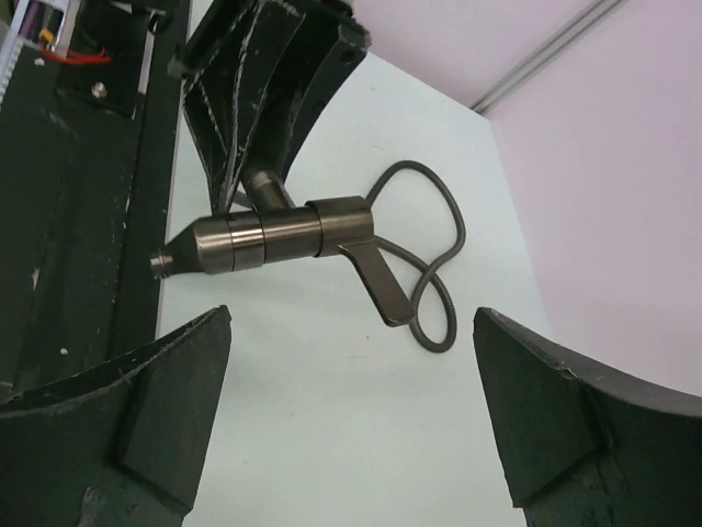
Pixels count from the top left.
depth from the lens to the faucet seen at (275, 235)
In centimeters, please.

20.1 centimeters.

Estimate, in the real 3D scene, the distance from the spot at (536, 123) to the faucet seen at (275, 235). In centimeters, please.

88.2 centimeters.

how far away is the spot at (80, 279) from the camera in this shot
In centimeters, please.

37.3 centimeters.

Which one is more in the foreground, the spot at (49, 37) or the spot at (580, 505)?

The spot at (580, 505).

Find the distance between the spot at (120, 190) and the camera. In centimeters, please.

42.4 centimeters.

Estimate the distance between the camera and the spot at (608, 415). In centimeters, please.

6.8 centimeters.

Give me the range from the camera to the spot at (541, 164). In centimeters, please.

88.9 centimeters.

